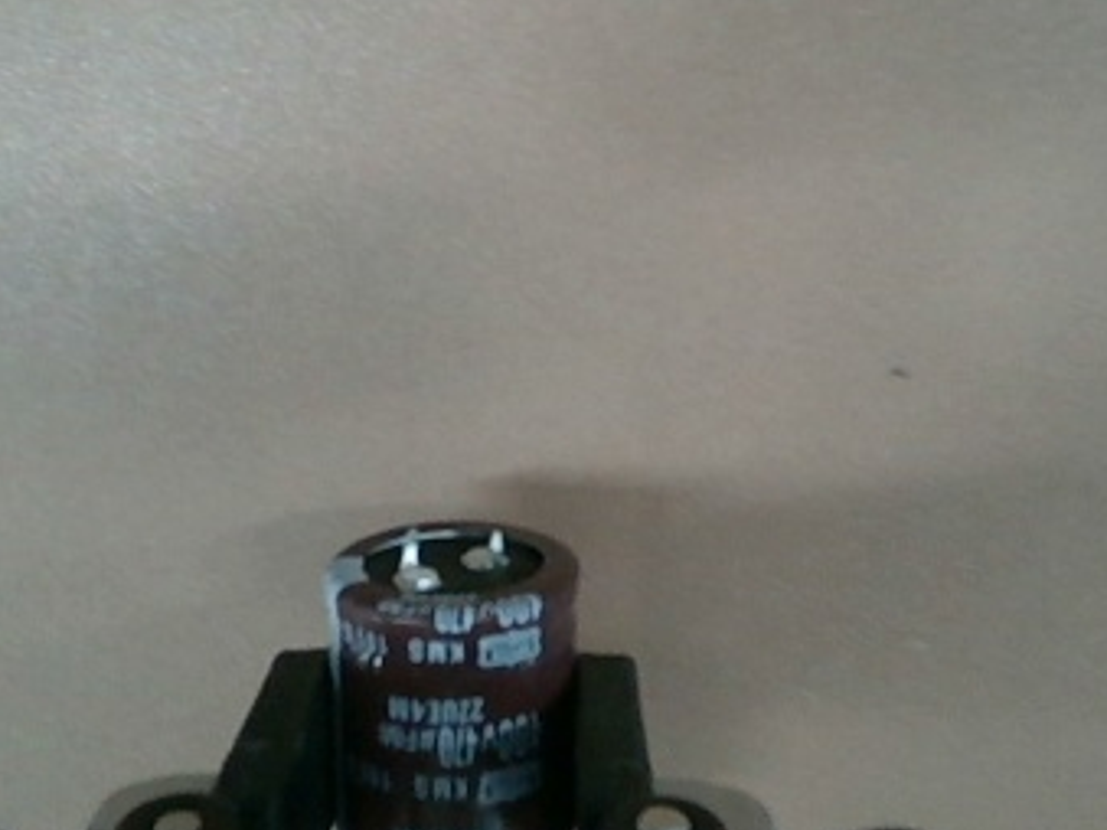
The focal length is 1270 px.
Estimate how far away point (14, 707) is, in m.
0.20
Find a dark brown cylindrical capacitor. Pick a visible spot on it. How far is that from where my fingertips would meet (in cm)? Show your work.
Where the fingertips would meet: at (450, 770), depth ≈ 16.4 cm
Dark brown cylindrical capacitor: at (449, 612), depth ≈ 13.6 cm
Ahead = object depth − fingertip depth = 13.6 − 16.4 = -2.8 cm
Right of the fingertips ≈ 0.2 cm
Down from the fingertips ≈ -2.8 cm
Straight-line distance = √(ahead² + right² + down²) = √((-2.8)² + 0.2² + (-2.8)²) = 4.0 cm
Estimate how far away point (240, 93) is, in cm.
17.7
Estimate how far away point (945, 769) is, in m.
0.18
